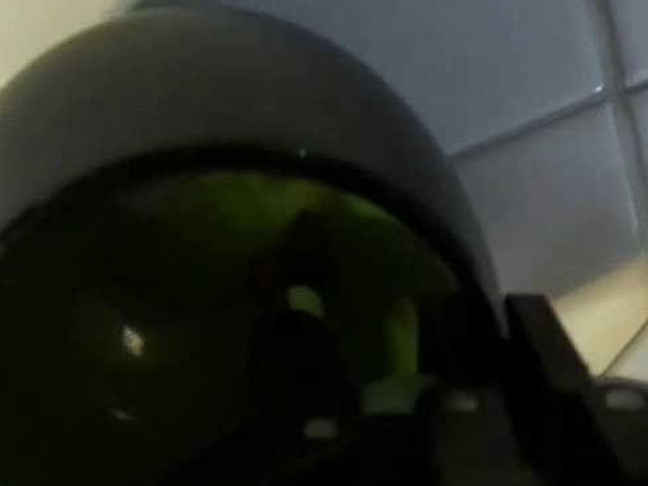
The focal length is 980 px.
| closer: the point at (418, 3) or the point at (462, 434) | The point at (462, 434). |
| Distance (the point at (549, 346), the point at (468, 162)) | 11 centimetres. |
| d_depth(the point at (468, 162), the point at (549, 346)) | 10 centimetres. |
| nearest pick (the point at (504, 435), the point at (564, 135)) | The point at (504, 435). |
